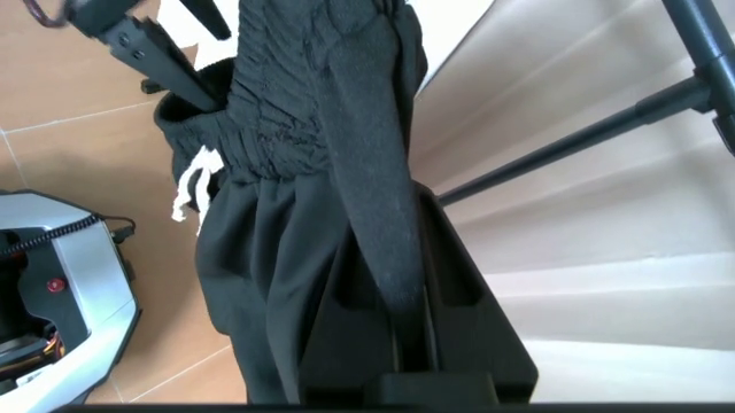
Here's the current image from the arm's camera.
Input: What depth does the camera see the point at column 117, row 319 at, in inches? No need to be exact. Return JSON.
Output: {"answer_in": 32}
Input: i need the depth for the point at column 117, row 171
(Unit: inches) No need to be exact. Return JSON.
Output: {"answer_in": 43}
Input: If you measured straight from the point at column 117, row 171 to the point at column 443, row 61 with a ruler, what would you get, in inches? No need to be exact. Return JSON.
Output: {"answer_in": 39}
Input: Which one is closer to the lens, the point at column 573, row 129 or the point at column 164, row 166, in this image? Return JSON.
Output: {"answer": "point at column 573, row 129"}
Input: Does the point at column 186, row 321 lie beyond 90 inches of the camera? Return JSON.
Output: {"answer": false}
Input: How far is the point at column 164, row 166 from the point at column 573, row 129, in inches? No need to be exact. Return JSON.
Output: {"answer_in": 44}
